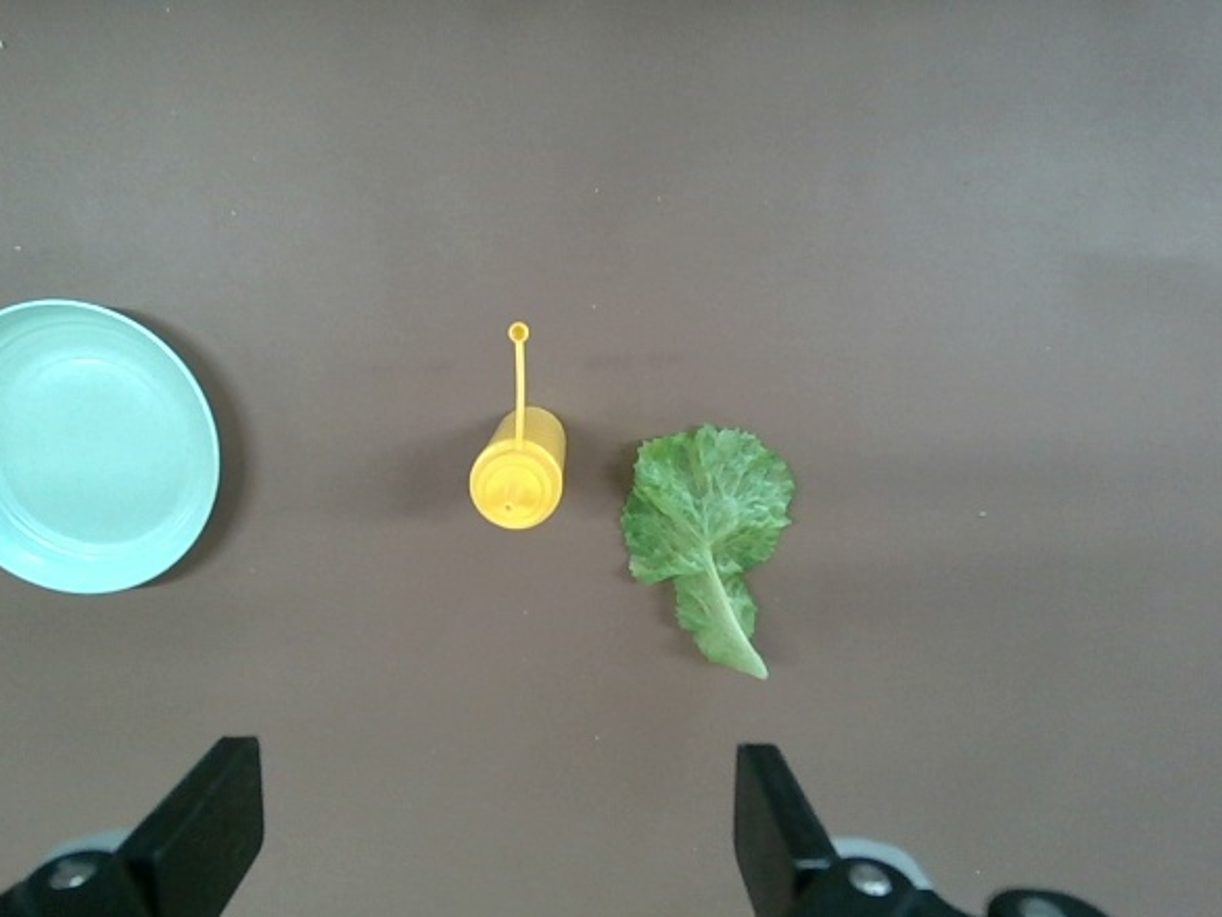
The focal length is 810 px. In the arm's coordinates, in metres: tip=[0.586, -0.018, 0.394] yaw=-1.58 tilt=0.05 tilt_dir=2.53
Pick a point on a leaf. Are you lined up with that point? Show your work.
Leaf: at (709, 500)
Where the gripper would land: (546, 508)
Offset right in the image ≈ 0.103 m
Offset up in the image ≈ -0.023 m
Image right, in the arm's axes = (cos(yaw), sin(yaw)) = (cos(-1.58), sin(-1.58)) = (-0.009, -1.000)
Image up, in the arm's axes = (-sin(yaw), cos(yaw)) = (1.000, -0.009)
Move = offset right * image right + offset up * image up = 0.103 * (-0.009, -1.000) + (-0.023) * (1.000, -0.009) = (-0.024, -0.103) m
Target = tip + move = (0.586, -0.018) + (-0.024, -0.103) = (0.562, -0.121) m
Length of the move = sqrt((-0.024)^2 + (-0.103)^2) = 0.106 m
Lined up (within 0.02 m)? 0.106 >= 0.02, so no
